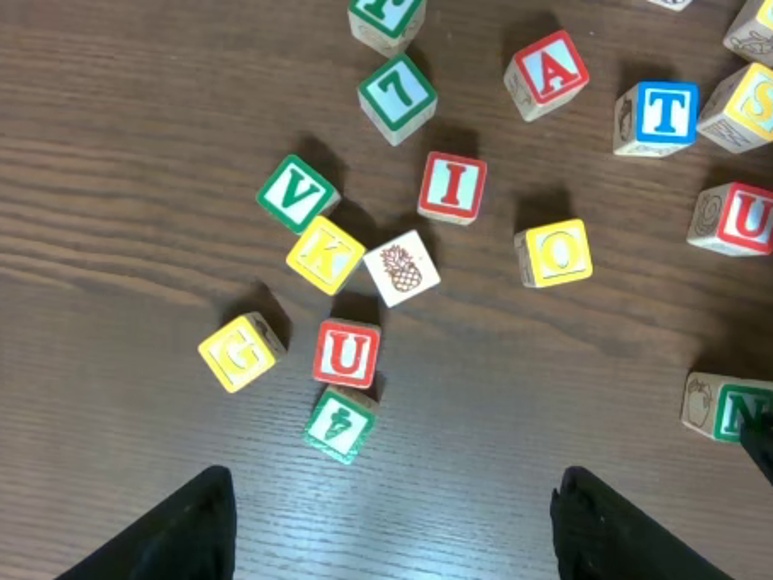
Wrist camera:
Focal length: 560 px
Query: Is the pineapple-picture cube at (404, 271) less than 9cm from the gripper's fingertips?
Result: nope
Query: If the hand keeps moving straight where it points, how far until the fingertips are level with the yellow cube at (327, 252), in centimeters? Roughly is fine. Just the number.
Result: 19
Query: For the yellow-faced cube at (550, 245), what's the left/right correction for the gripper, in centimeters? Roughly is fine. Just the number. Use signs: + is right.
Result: 8
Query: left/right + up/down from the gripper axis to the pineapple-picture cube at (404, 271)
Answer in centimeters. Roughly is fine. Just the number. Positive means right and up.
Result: (1, -4)
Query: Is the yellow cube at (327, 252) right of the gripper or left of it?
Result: left
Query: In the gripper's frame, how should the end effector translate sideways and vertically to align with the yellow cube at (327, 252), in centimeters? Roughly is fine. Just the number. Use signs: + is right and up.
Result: (-3, -3)
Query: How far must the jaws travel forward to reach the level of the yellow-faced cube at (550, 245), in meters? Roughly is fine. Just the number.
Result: 0.19
